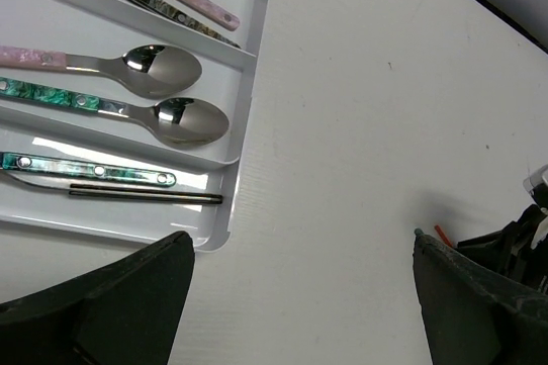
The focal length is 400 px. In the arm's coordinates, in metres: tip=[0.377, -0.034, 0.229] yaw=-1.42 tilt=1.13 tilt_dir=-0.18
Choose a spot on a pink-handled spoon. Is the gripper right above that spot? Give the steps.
Pink-handled spoon: pixel (132, 61)
Going straight down, the gripper lands at: (164, 247)
Offset right in the image ≈ -0.037 m
Offset up in the image ≈ 0.144 m
Image right, in the arm's axes = (cos(yaw), sin(yaw)) = (cos(-1.42), sin(-1.42)) = (0.150, -0.989)
Image up, in the arm's axes = (-sin(yaw), cos(yaw)) = (0.989, 0.150)
Move = offset right × image right + offset up × image up = -0.037 × (0.150, -0.989) + 0.144 × (0.989, 0.150) = (0.137, 0.058) m
New position = tip + move = (0.377, -0.034) + (0.137, 0.058) = (0.514, 0.024) m
Length of the move = √(0.137² + 0.058²) = 0.149 m
Lined up (within 0.02 m)? 0.149 ≥ 0.02, so no
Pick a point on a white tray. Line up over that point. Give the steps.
White tray: pixel (244, 144)
Going straight down, the gripper lands at: (164, 247)
Offset right in the image ≈ 0.049 m
Offset up in the image ≈ 0.086 m
Image right, in the arm's axes = (cos(yaw), sin(yaw)) = (cos(-1.42), sin(-1.42)) = (0.150, -0.989)
Image up, in the arm's axes = (-sin(yaw), cos(yaw)) = (0.989, 0.150)
Move = offset right × image right + offset up × image up = 0.049 × (0.150, -0.989) + 0.086 × (0.989, 0.150) = (0.092, -0.036) m
New position = tip + move = (0.377, -0.034) + (0.092, -0.036) = (0.469, -0.070) m
Length of the move = √(0.092² + (-0.036)²) = 0.099 m
Lined up to begin with (within 0.02 m)? 0.099 ≥ 0.02, so no
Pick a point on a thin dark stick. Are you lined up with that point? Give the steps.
Thin dark stick: pixel (143, 194)
Going straight down, the gripper lands at: (164, 247)
Offset right in the image ≈ -0.021 m
Offset up in the image ≈ 0.042 m
Image right, in the arm's axes = (cos(yaw), sin(yaw)) = (cos(-1.42), sin(-1.42)) = (0.150, -0.989)
Image up, in the arm's axes = (-sin(yaw), cos(yaw)) = (0.989, 0.150)
Move = offset right × image right + offset up × image up = -0.021 × (0.150, -0.989) + 0.042 × (0.989, 0.150) = (0.038, 0.027) m
New position = tip + move = (0.377, -0.034) + (0.038, 0.027) = (0.415, -0.007) m
Length of the move = √(0.038² + 0.027²) = 0.047 m
Lined up (within 0.02 m)? 0.047 ≥ 0.02, so no
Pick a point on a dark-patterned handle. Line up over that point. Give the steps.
Dark-patterned handle: pixel (167, 11)
Going straight down, the gripper lands at: (164, 247)
Offset right in the image ≈ -0.012 m
Offset up in the image ≈ 0.198 m
Image right, in the arm's axes = (cos(yaw), sin(yaw)) = (cos(-1.42), sin(-1.42)) = (0.150, -0.989)
Image up, in the arm's axes = (-sin(yaw), cos(yaw)) = (0.989, 0.150)
Move = offset right × image right + offset up × image up = -0.012 × (0.150, -0.989) + 0.198 × (0.989, 0.150) = (0.194, 0.042) m
New position = tip + move = (0.377, -0.034) + (0.194, 0.042) = (0.571, 0.008) m
Length of the move = √(0.194² + 0.042²) = 0.198 m
Lined up to begin with (within 0.02 m)? 0.198 ≥ 0.02, so no
